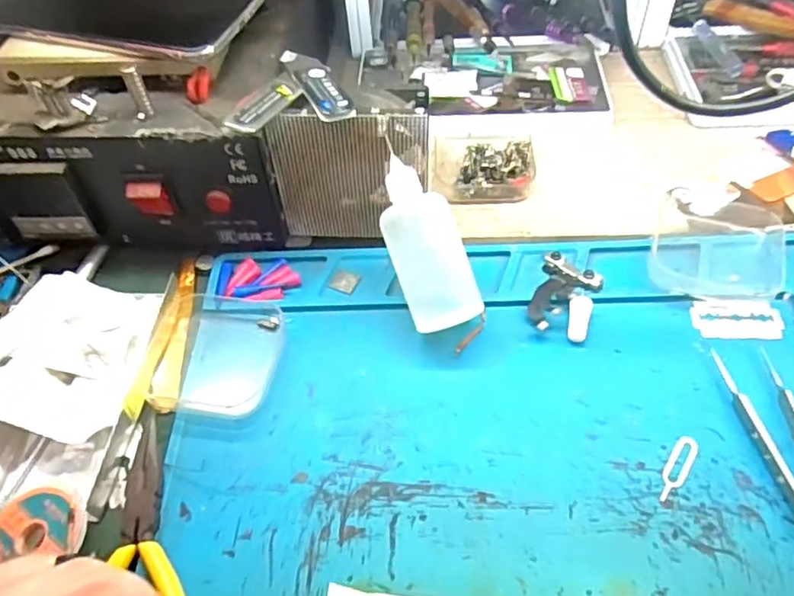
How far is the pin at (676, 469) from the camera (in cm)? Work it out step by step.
Edges: (691, 437), (660, 502)
True size ≈ 3.1 cm
Apparent size = sqrt((691 - 660)^2 + (502 - 437)^2) = 72 px
Focal length ≈ 600 px
Depth = focal length * true size / apparent size = 600 * 3.1 / 72 = 25.8 cm
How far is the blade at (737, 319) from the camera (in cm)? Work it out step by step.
Edges: (690, 320), (783, 321)
True size ≈ 4.7 cm
Apparent size = sqrt((783 - 690)^2 + (321 - 320)^2) = 93 px
Depth = focal length * true size / apparent size = 600 * 4.7 / 93 = 30.3 cm
